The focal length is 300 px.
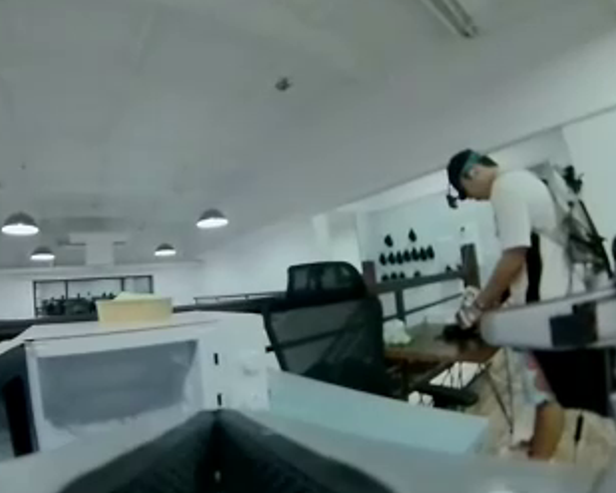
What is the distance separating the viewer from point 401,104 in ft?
11.56

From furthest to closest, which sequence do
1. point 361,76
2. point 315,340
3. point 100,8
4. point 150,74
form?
point 361,76, point 150,74, point 100,8, point 315,340

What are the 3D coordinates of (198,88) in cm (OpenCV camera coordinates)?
(-115.8, -185.9, 311.7)

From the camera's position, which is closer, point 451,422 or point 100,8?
point 451,422

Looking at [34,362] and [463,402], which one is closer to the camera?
[34,362]

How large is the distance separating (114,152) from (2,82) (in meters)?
1.82

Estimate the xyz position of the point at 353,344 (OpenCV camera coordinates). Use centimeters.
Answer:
(20.0, 39.8, 125.3)

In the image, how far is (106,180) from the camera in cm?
406.3

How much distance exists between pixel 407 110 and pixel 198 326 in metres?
3.69

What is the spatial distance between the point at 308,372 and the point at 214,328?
0.71 meters

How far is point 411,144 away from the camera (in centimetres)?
346.0

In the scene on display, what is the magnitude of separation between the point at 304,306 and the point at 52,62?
10.533 feet

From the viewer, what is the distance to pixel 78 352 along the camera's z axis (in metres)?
0.36

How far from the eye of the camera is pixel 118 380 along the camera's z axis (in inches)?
22.33

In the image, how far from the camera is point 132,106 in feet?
9.78

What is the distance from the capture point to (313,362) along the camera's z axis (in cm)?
115.2

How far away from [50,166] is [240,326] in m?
4.59

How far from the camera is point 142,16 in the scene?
6.687 feet

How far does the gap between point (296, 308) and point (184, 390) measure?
0.70 meters

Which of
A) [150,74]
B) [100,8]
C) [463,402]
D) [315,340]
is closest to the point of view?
[463,402]

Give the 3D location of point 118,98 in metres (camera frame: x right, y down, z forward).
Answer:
(-2.028, -1.760, 2.777)

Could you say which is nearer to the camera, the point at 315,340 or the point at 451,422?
the point at 451,422

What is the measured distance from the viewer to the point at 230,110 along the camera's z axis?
11.898 ft
